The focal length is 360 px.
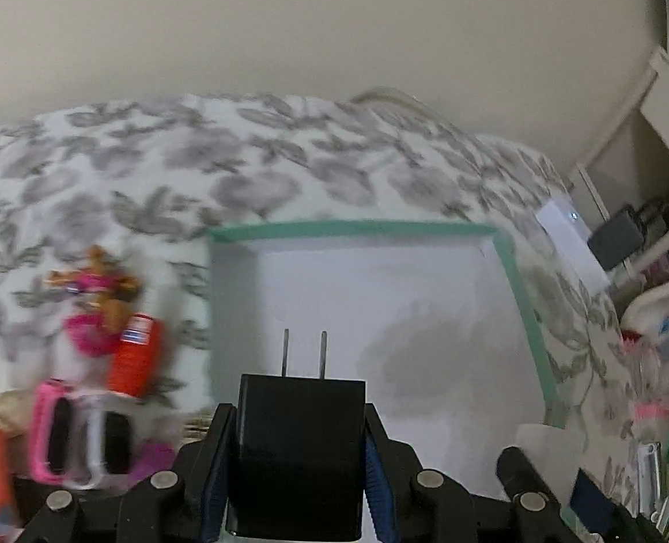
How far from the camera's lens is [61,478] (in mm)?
124

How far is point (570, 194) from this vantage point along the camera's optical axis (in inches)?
19.73

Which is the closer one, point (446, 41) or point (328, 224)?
point (328, 224)

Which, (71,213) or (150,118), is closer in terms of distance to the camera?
(71,213)

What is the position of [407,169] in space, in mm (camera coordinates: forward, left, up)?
(336, -73, 102)

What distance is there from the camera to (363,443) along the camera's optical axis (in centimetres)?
9.0

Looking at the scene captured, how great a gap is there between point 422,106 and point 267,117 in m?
0.21

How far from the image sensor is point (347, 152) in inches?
12.99

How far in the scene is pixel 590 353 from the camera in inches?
10.97

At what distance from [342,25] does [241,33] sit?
0.11 meters

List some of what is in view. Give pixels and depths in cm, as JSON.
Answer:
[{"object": "black plug adapter", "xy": [300, 458], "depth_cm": 8.6}, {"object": "grey floral bedspread", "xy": [64, 187], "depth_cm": 25.3}]

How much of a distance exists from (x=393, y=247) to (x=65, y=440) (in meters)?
0.26

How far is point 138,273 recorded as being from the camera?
0.23m

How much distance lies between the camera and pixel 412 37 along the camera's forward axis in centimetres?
34.3

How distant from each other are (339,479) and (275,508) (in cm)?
2.0

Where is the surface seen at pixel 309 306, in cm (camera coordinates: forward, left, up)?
(23.6, 1.7, -2.4)

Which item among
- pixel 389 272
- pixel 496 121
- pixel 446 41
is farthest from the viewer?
pixel 496 121

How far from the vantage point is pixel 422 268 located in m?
0.27
